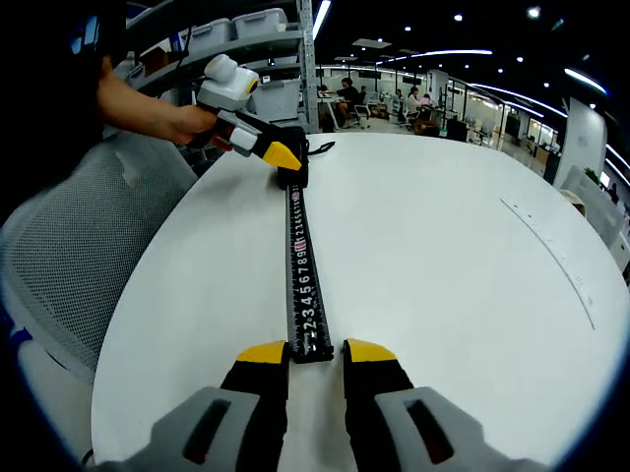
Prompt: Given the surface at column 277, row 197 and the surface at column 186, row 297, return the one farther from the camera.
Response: Of the surface at column 277, row 197 and the surface at column 186, row 297, the camera is farther from the surface at column 277, row 197.

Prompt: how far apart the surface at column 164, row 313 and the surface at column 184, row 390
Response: The distance of the surface at column 164, row 313 from the surface at column 184, row 390 is about 78 mm.

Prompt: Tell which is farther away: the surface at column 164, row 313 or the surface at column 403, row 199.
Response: From the camera's viewpoint, the farther of the surface at column 164, row 313 and the surface at column 403, row 199 is the surface at column 403, row 199.

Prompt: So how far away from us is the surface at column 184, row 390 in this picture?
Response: The z-distance from the camera to the surface at column 184, row 390 is 96 mm.

